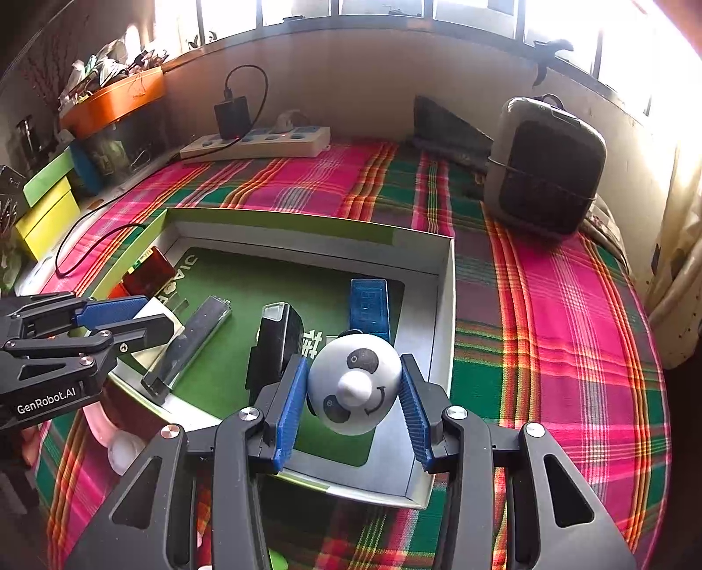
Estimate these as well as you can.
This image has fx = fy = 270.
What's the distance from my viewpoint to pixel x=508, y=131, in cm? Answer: 17.5
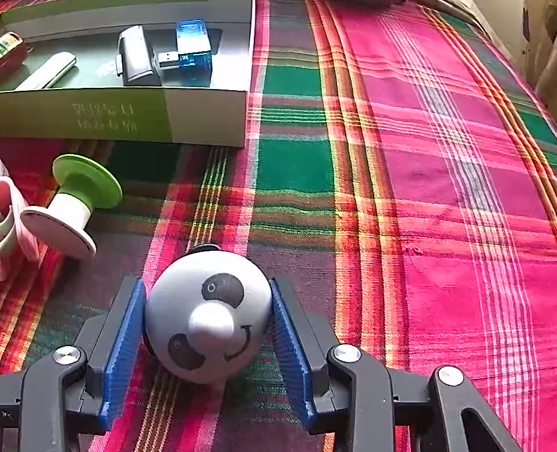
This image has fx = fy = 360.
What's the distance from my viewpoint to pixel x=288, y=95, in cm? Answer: 20.5
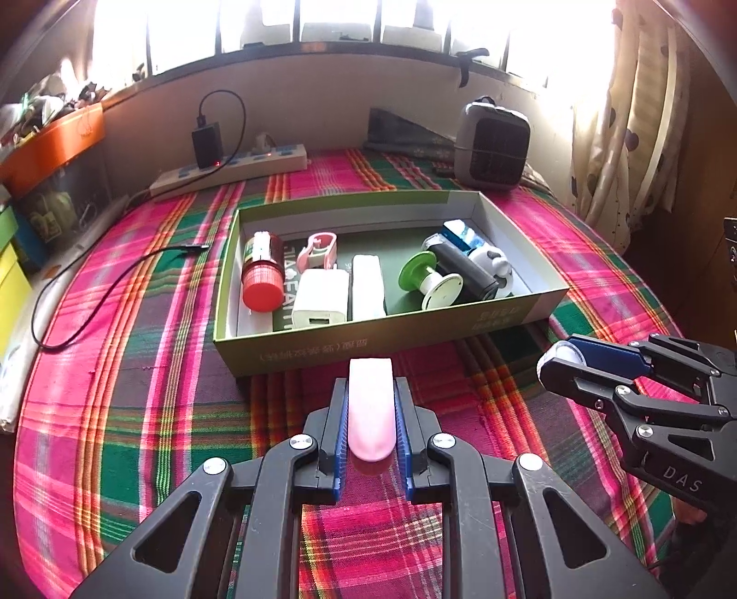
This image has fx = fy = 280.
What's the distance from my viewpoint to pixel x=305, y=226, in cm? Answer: 24.5
